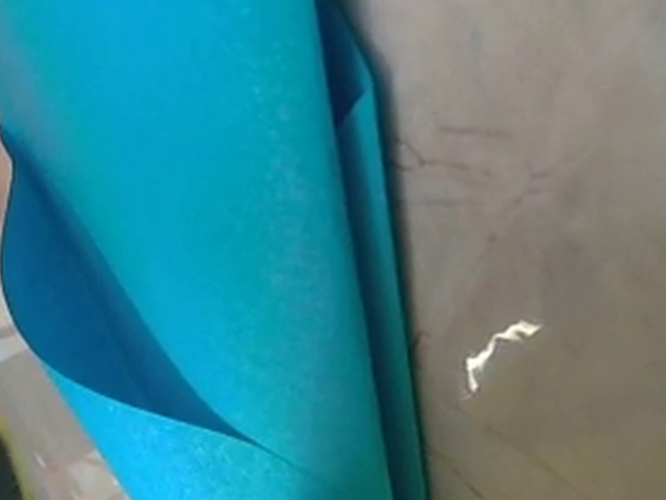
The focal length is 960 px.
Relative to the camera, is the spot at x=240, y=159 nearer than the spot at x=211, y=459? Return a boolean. true
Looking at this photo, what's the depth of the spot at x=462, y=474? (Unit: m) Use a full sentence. The camera is separated from the spot at x=462, y=474 by 0.077 metres.
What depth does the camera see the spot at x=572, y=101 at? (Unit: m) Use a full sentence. The z-distance from the camera to the spot at x=572, y=101 is 0.049 metres.
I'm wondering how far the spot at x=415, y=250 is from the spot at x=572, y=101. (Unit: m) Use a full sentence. distance from the spot at x=572, y=101 to the spot at x=415, y=250 is roughly 0.021 metres
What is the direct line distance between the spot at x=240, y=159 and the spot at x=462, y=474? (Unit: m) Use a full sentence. The spot at x=240, y=159 and the spot at x=462, y=474 sit about 0.030 metres from each other.
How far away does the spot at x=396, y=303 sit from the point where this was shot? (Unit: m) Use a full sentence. The distance from the camera to the spot at x=396, y=303 is 0.070 metres.
